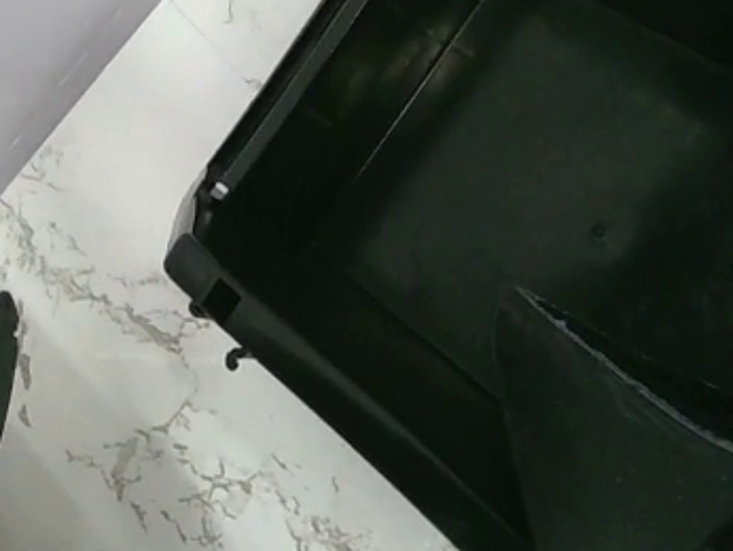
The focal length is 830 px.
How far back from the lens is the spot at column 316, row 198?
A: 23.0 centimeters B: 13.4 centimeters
A
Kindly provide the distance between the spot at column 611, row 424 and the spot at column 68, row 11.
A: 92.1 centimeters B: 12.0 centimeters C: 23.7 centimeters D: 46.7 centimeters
C
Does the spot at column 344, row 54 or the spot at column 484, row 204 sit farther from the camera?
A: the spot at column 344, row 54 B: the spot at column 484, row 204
B
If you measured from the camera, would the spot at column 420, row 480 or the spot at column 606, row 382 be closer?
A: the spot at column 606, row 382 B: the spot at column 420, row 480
A
